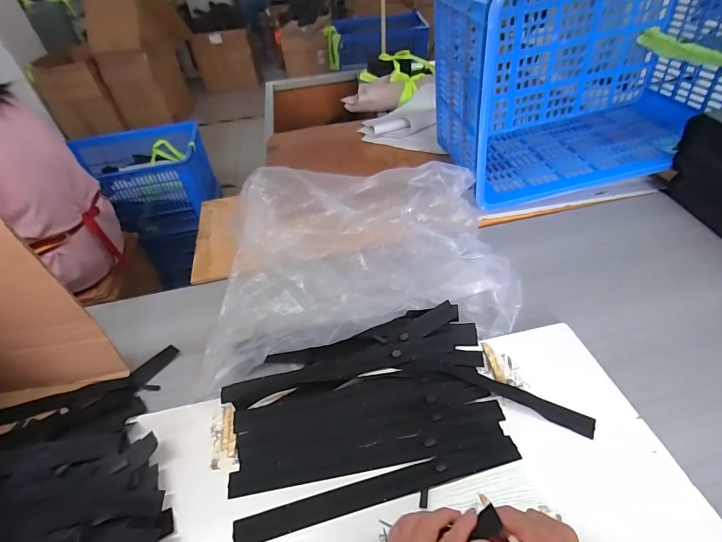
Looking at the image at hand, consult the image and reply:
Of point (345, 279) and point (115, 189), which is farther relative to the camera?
point (115, 189)

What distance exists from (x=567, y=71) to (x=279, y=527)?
1124 millimetres

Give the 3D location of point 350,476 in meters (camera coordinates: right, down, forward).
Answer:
(-0.013, 0.256, 0.475)

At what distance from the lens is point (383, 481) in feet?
1.53

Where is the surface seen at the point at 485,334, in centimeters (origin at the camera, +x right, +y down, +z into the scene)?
(20.2, 10.4, 61.6)

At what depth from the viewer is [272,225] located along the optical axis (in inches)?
27.10

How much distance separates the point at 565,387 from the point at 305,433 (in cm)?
36.4

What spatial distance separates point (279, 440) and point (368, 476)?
0.415 feet

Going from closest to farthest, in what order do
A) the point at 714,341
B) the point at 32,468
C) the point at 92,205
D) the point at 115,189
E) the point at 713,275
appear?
the point at 32,468 < the point at 714,341 < the point at 713,275 < the point at 92,205 < the point at 115,189

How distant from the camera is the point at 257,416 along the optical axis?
53.2 centimetres

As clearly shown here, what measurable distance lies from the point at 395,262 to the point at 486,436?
0.28 m

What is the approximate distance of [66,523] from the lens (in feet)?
1.38

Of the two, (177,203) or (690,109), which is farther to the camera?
(177,203)

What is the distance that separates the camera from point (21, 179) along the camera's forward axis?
0.95m

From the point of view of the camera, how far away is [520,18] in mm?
853

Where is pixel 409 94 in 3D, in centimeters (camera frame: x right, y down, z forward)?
(15.9, -58.3, 125.4)

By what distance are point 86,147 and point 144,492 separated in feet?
5.74

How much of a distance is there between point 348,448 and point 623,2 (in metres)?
1.11

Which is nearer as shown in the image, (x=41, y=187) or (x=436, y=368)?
(x=436, y=368)

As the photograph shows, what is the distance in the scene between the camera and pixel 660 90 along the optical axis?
3.169 feet

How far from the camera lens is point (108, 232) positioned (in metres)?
1.18

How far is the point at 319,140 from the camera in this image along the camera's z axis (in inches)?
43.59

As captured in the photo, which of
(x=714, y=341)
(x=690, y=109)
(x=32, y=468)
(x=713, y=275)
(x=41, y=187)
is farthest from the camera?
(x=41, y=187)
